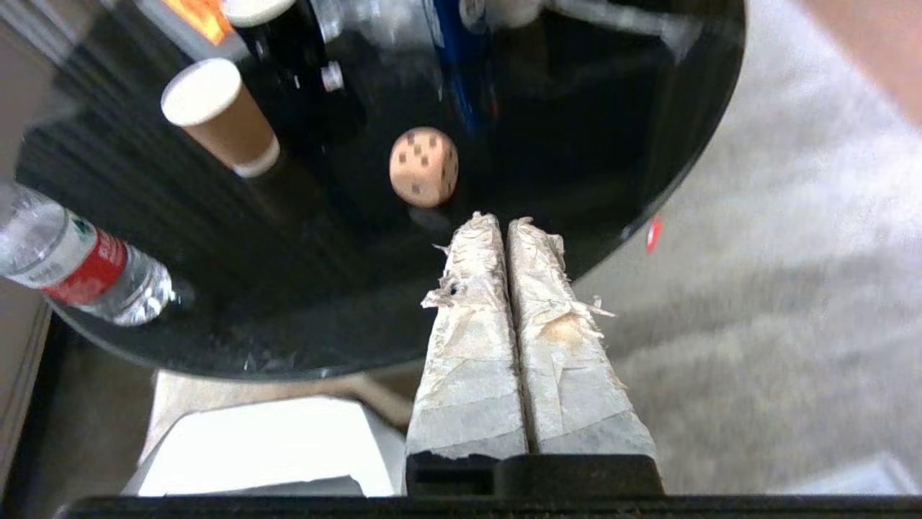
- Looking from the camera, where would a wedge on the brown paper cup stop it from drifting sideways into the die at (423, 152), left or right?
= right
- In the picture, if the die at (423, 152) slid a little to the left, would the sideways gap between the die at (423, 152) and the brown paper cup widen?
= no
